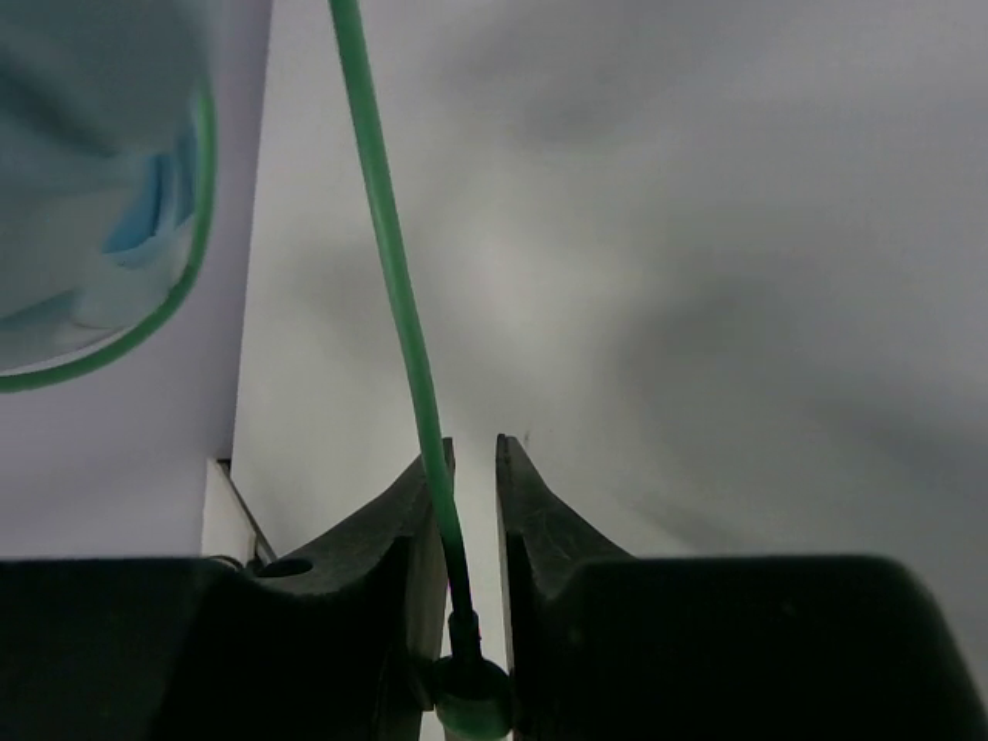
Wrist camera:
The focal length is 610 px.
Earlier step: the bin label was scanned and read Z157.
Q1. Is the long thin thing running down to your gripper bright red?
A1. No, it is green.

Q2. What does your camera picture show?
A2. My dark gripper jaws are at the bottom over a pale surface, with a long thin green rod or cord with a rounded end in front of them and part of a green-rimmed container at the upper left.

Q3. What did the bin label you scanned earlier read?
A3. It read Z157.

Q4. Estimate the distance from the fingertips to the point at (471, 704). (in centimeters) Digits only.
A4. 6.1

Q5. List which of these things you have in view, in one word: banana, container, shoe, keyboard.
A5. Container

